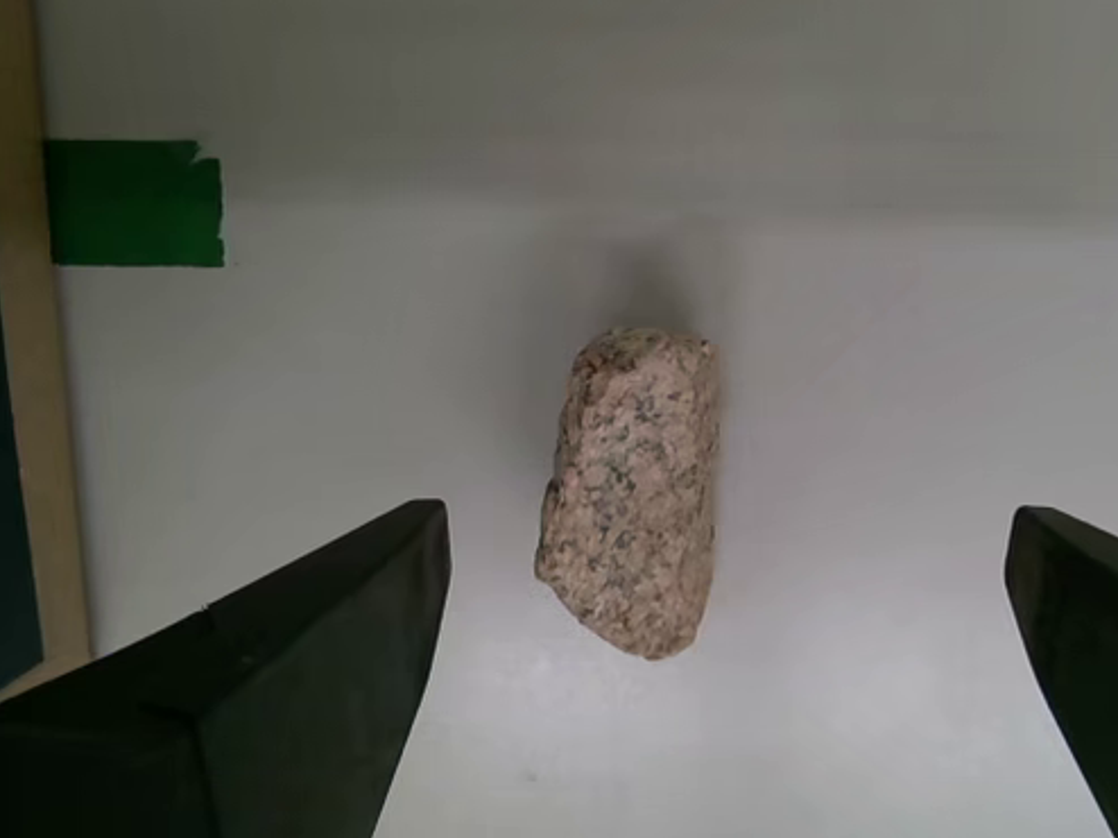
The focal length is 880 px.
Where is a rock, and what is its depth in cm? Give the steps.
Position in the image: (625, 546)
Endpoints: (613, 641), (658, 332)
Size in the image = √((658 - 613)² + (641 - 332)²) = 312 px
Actual size ≈ 5.7 cm
Distance from the camera = focal length × actual size / size in the image = 880 × 5.7 / 312 = 16.1 cm
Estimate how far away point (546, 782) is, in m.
0.20
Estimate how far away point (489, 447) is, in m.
0.19
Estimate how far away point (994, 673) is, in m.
0.18
